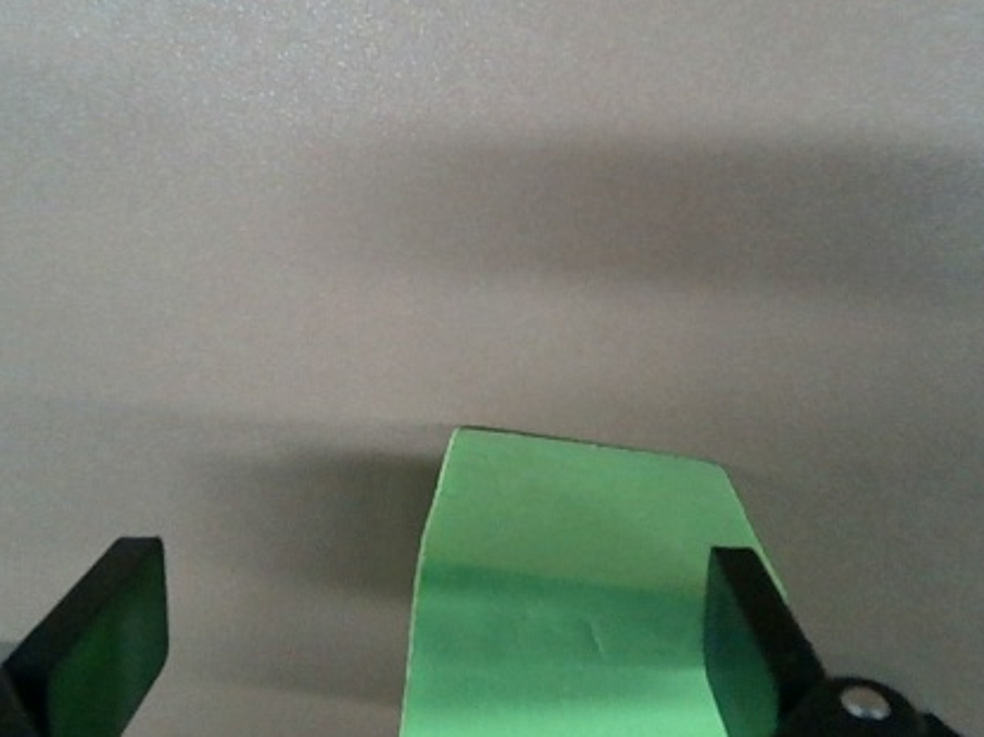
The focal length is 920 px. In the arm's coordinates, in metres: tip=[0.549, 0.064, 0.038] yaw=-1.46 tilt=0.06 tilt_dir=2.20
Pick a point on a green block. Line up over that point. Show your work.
Green block: at (559, 614)
Spot straight below the gripper: (436, 591)
Offset right in the picture ≈ 0.022 m
Offset up in the picture ≈ 0.004 m
Picture right, in the arm's axes = (cos(yaw), sin(yaw)) = (cos(-1.46), sin(-1.46)) = (0.111, -0.994)
Picture up, in the arm's axes = (-sin(yaw), cos(yaw)) = (0.994, 0.111)
Move = offset right × picture right + offset up × picture up = 0.022 × (0.111, -0.994) + 0.004 × (0.994, 0.111) = (0.006, -0.021) m
Target = tip + move = (0.549, 0.064) + (0.006, -0.021) = (0.555, 0.043) m
Length of the move = √(0.006² + (-0.021)²) = 0.022 m
Lined up before the move (within 0.02 m)? 0.022 ≥ 0.02, so no
